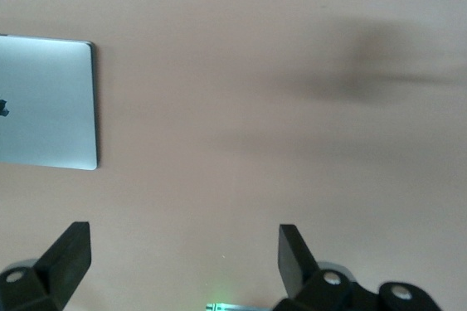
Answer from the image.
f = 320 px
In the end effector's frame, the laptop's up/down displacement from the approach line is 5 cm up.
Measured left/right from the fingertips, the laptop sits 28 cm to the left.
